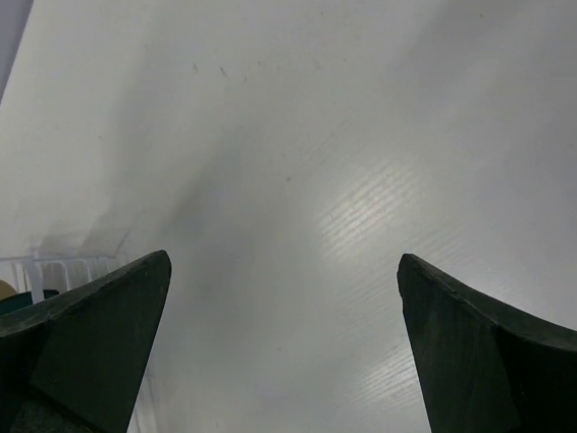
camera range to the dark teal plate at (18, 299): 18.6 in
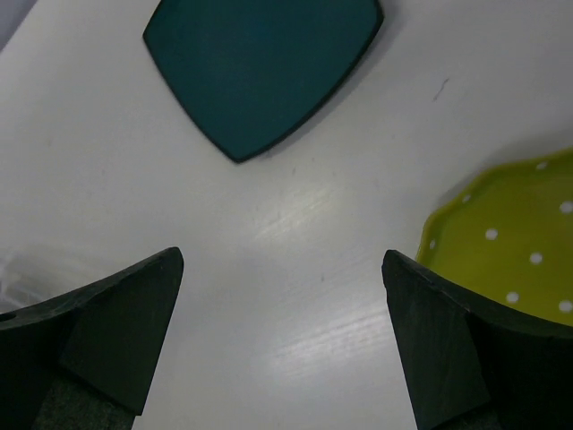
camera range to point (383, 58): 10.7 in
